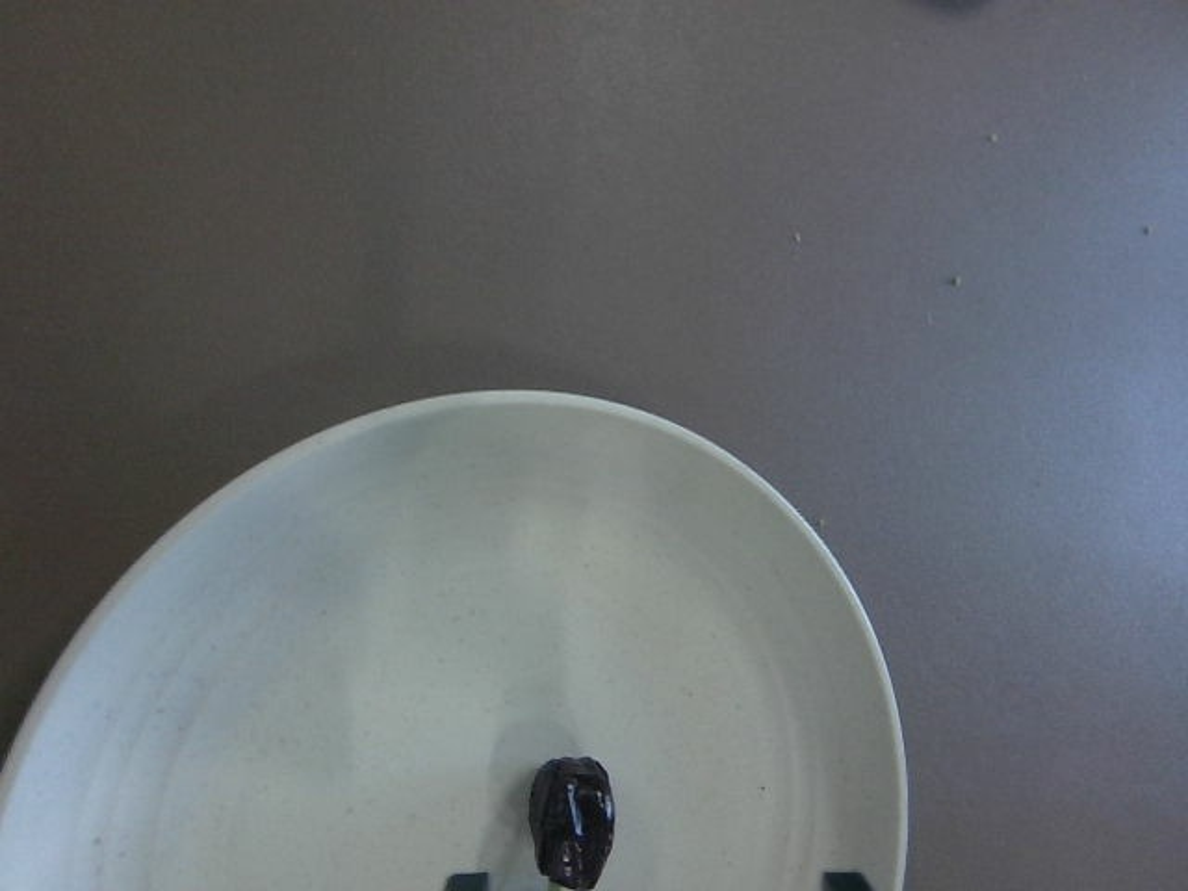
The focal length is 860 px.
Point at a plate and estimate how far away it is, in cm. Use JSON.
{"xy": [468, 589], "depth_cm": 20.4}
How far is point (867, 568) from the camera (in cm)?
25.4
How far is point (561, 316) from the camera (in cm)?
21.8
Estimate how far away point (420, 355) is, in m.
0.203
